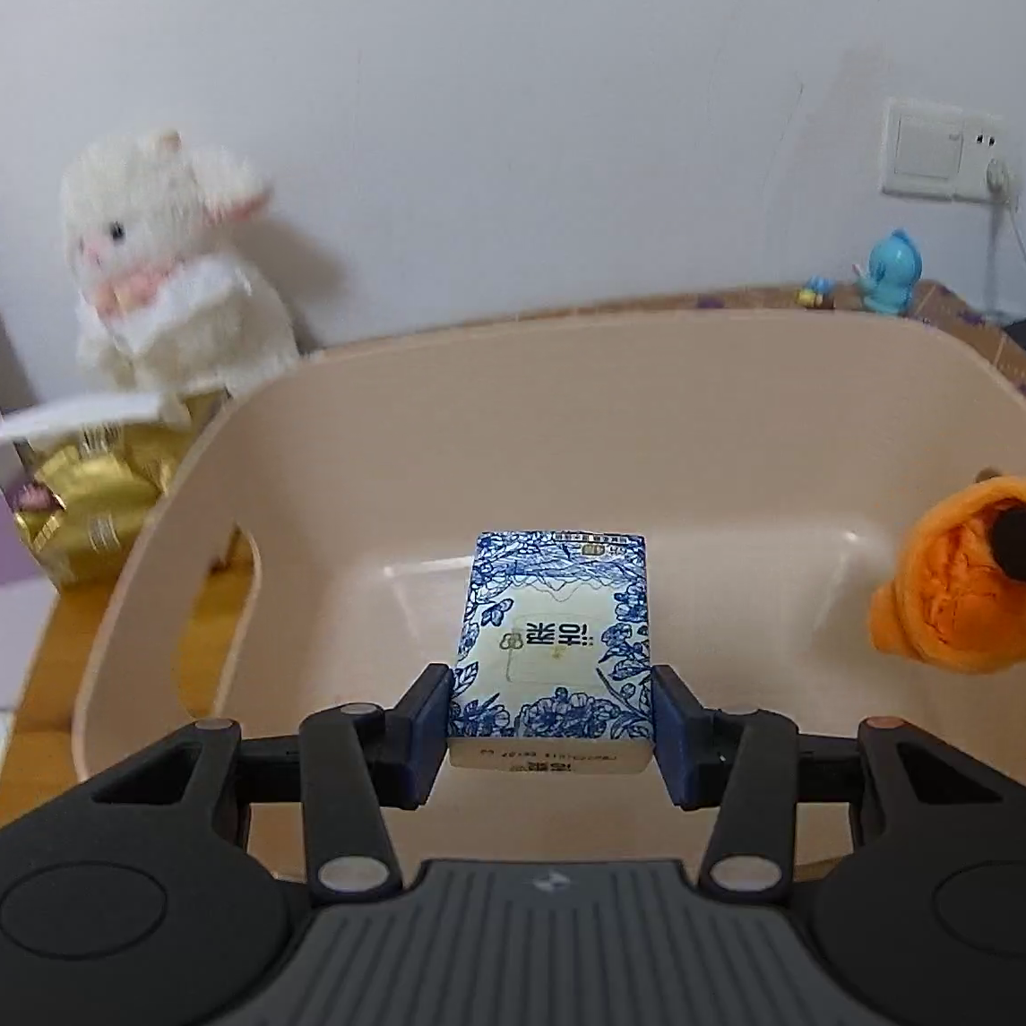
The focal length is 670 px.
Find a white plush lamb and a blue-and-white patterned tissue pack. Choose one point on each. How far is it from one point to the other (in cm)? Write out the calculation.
White plush lamb: pixel (174, 313), depth ≈ 33.5 cm
Blue-and-white patterned tissue pack: pixel (552, 660), depth ≈ 15.0 cm
Offset across the image ≈ 26.9 cm
Depth offset = 33.5 − 15.0 = 18.5 cm
Total distance = √(offset across the image² + depth offset²) = √(26.9² + 18.5²) = 32.6 cm
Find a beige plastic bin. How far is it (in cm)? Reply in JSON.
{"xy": [771, 450], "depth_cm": 28.4}
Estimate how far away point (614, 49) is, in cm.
38.8
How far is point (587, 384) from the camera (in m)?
0.264
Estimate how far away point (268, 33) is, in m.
0.335
